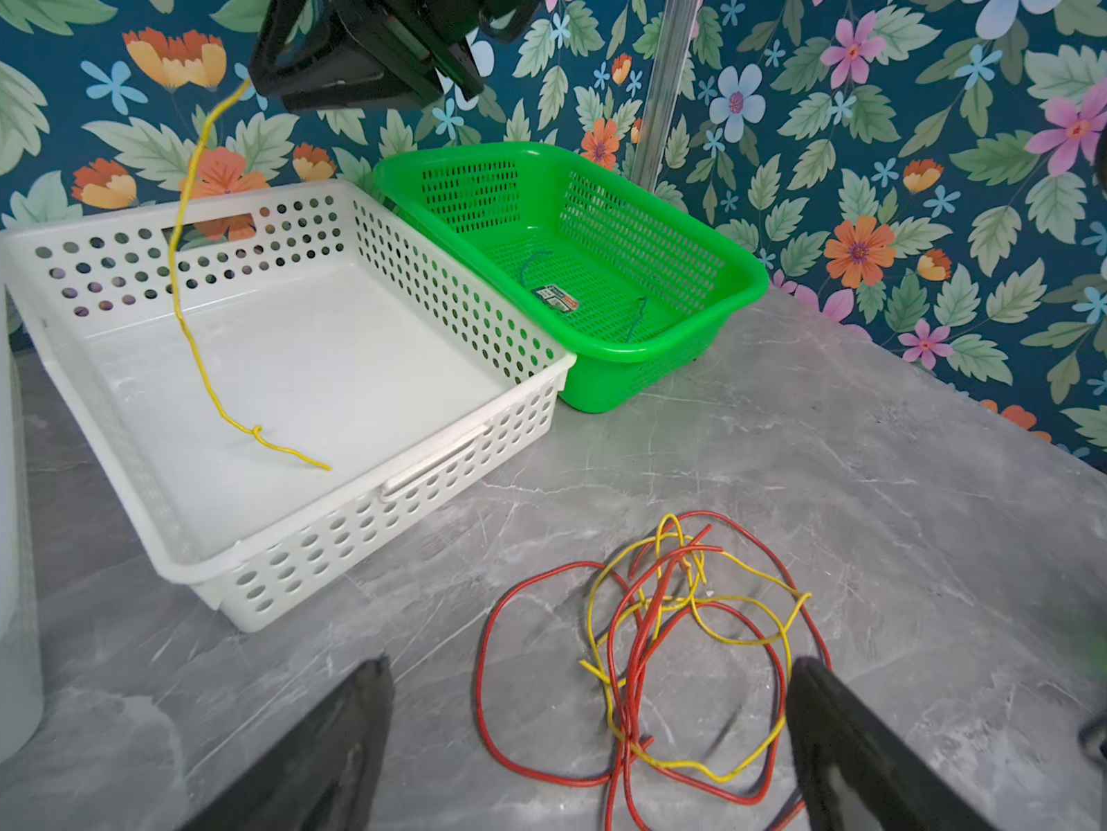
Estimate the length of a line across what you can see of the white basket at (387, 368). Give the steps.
Actual size ≈ 27.8 cm
Opposite edges: (97, 455), (421, 235)
Apparent size = √((421 - 97)² + (455 - 235)²) = 392 px
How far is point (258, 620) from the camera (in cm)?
25.0
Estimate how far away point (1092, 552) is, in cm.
42.8
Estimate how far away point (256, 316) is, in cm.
43.3
